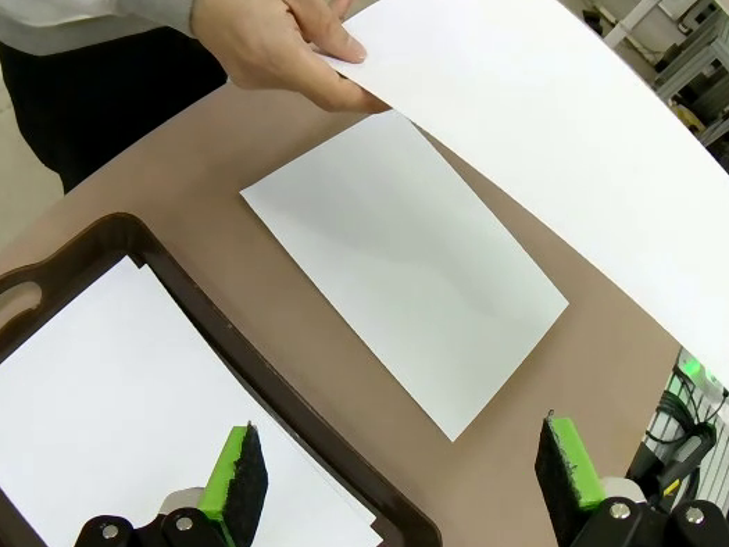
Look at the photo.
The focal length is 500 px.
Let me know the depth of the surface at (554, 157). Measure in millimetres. Roughly 287 millimetres.
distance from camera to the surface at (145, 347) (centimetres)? Close to 36.8 centimetres.
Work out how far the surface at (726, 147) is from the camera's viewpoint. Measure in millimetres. About 1959 millimetres.
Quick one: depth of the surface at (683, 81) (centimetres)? It's roughly 163.2 centimetres from the lens.
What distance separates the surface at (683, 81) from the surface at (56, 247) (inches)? I get 83.9 inches.
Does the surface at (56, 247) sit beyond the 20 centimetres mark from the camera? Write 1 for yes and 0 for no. 1
